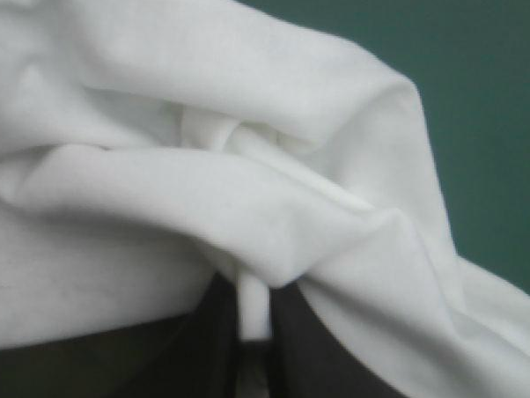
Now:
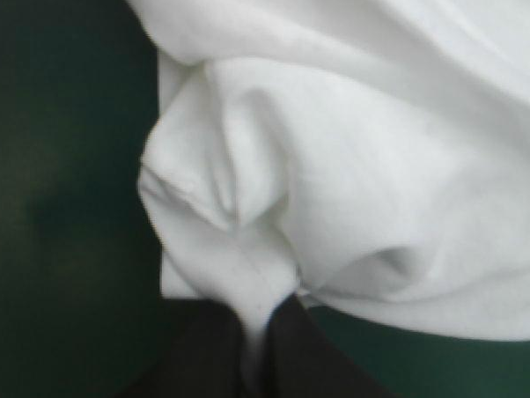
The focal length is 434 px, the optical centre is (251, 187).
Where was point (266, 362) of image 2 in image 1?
on the gripper
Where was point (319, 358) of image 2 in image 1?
on the gripper
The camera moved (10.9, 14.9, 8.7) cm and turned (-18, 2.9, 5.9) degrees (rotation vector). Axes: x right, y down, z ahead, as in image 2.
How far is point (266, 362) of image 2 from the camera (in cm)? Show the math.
In image 1: it moves with the camera, so can't triangulate
Depth ≈ 9.3 cm
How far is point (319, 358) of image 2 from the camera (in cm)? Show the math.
In image 1: it moves with the camera, so can't triangulate
Depth ≈ 7.6 cm
